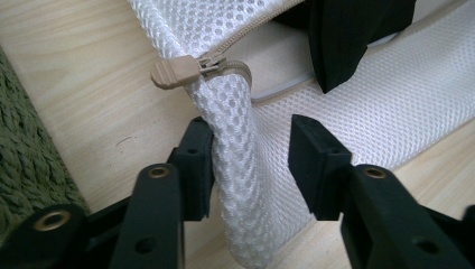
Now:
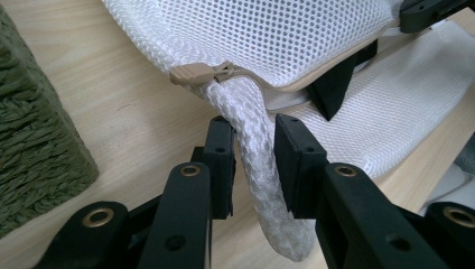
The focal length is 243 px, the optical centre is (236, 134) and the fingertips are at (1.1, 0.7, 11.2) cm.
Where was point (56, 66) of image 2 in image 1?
[51, 96]
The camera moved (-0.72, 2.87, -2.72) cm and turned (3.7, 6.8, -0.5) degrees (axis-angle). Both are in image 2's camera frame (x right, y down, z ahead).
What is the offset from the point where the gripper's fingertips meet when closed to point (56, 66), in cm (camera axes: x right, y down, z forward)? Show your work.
Match in image 1: (51, 96)
Lens distortion: small
With the camera's turn undone = (51, 96) rotated by (-3.7, -6.8, 0.5) degrees = (3, 107)
Disparity in x = 3 − 56 = -53 px
Pixels from centre = 3 − 236 = -233 px
Depth = (focal length × move right − pixels from centre × move ahead) ÷ disparity = (243 × (-0.72) − (-233) × (-2.72)) ÷ (-53) = (-174.96 − 633.76) ÷ (-53) = -808.72 ÷ (-53) = 15.3 cm
Right of the camera = (x − centre x) × depth ÷ focal length = (56 − 236) × 15.3 ÷ 243 = -11.3 cm
Down from the camera = (y − centre y) × depth ÷ focal length = (66 − 134) × 15.3 ÷ 243 = -4.3 cm
From the fingertips = (right, down, depth) − fingertips = (-11.3, -4.3, 15.3) − (1.1, 0.7, 11.2) = (-12.4, -5.0, 4.1) cm
Between the fingers? no
